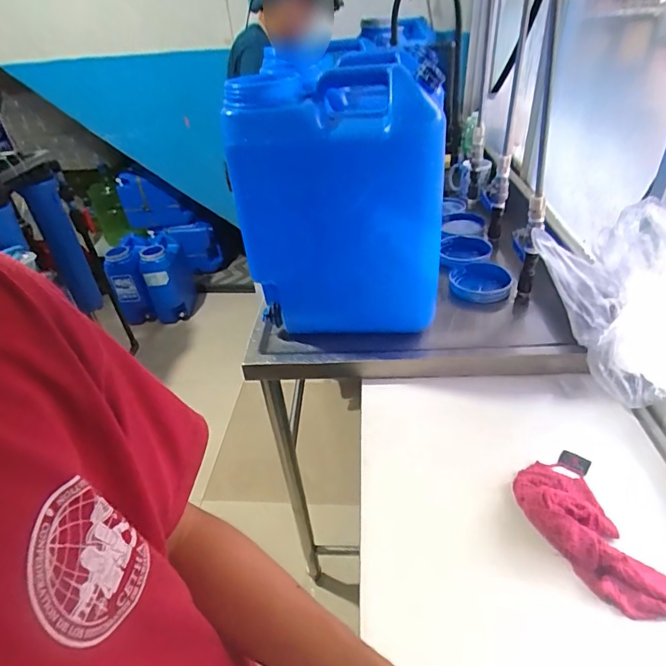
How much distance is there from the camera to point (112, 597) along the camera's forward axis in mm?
229

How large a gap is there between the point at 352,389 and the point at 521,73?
128.5 centimetres

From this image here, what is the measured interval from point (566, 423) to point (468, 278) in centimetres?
40.0

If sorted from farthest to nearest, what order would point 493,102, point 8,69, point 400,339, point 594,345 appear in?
point 8,69, point 493,102, point 400,339, point 594,345

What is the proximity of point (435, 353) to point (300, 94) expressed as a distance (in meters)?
0.47

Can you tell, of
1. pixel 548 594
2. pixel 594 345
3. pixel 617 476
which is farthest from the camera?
pixel 594 345

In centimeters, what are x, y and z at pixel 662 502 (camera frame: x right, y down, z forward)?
(43.3, 22.2, 58.7)

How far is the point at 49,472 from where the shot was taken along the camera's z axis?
213 millimetres

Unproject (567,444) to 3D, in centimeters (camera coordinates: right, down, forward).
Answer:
(34.6, 16.5, 66.0)

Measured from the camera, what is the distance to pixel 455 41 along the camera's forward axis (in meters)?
1.31

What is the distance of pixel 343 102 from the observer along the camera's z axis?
0.78 m

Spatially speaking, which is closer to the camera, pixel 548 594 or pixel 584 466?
pixel 548 594

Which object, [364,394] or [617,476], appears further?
[364,394]

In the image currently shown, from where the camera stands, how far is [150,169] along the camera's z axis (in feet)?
7.56

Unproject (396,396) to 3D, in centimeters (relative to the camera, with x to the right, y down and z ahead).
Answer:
(11.0, 11.0, 76.9)

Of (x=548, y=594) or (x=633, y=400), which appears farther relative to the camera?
(x=633, y=400)

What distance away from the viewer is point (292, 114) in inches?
25.25

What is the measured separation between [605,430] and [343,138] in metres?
0.58

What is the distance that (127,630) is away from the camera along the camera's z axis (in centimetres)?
23.8

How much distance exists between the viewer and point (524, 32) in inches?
48.38

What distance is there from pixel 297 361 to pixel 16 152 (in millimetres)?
1270

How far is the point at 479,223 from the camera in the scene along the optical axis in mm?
1130
